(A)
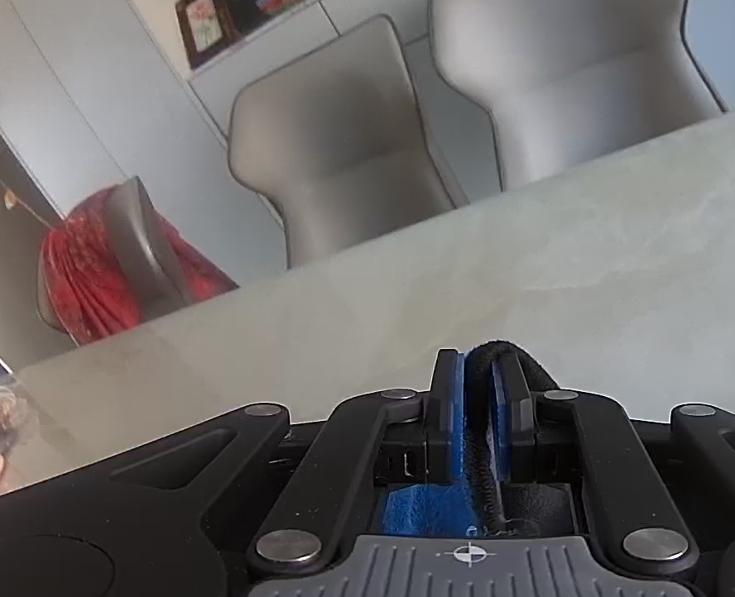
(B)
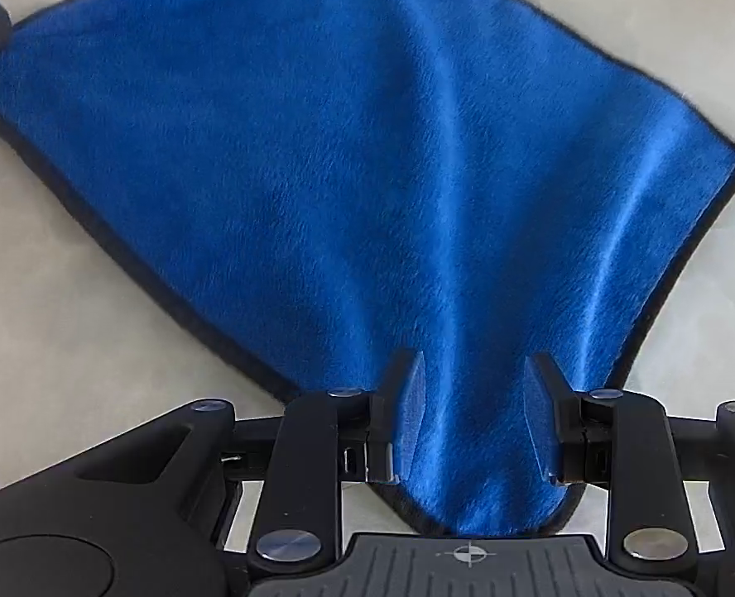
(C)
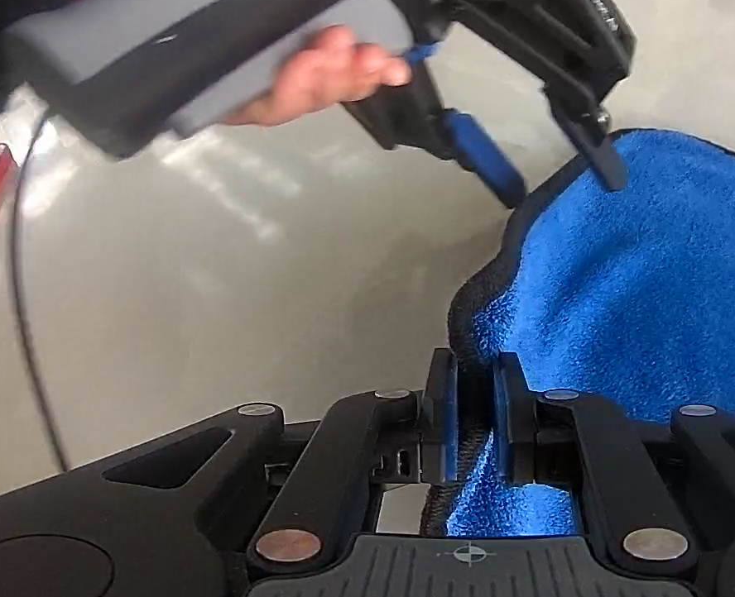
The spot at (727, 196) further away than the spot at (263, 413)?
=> yes
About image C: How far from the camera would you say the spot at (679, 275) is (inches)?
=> approximately 9.7 inches
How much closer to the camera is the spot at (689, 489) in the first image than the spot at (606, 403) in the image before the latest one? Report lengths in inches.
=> 0.9 inches
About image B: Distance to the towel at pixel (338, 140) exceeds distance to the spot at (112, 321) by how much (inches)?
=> approximately 1.6 inches
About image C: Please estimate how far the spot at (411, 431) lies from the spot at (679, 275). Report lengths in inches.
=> approximately 7.7 inches
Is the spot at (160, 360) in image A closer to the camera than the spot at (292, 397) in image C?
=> no
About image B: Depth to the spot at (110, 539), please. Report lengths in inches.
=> approximately 2.4 inches
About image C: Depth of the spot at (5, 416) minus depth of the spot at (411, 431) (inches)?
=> approximately 6.2 inches
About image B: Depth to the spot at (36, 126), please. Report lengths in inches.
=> approximately 10.5 inches
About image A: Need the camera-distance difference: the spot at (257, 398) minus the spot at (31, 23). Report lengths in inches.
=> approximately -33.7 inches
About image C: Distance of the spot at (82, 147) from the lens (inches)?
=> approximately 15.7 inches
